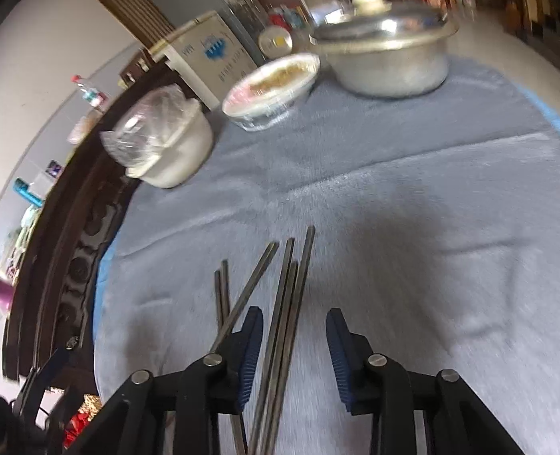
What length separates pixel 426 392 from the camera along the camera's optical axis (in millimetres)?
57

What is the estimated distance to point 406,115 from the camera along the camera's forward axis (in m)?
0.247

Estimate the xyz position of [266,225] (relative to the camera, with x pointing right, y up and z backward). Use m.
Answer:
(-0.015, 0.002, -0.261)

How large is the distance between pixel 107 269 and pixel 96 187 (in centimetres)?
19.3

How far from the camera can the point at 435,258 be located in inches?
6.40

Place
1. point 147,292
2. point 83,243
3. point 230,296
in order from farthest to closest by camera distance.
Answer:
point 83,243, point 147,292, point 230,296

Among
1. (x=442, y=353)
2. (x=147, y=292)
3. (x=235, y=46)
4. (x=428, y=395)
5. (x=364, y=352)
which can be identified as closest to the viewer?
(x=428, y=395)

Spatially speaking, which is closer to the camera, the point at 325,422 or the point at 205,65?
the point at 325,422

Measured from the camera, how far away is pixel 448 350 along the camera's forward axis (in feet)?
0.412

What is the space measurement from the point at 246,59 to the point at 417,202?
242.9cm

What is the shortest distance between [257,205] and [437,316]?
0.718 feet

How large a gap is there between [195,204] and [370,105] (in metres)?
0.285

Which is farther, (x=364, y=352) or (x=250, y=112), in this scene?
(x=250, y=112)

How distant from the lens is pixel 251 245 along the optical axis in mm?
258

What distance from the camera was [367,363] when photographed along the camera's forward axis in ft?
0.228

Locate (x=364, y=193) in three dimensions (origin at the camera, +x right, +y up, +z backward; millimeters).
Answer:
(80, 34, -223)

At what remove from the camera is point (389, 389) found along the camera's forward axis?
0.185ft

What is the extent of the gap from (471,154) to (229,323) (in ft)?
0.978

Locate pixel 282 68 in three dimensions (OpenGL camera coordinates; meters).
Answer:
(0.001, 0.323, -0.421)

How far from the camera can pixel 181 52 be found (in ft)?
3.864

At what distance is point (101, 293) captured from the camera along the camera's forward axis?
39.4 cm

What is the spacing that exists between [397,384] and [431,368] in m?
0.109
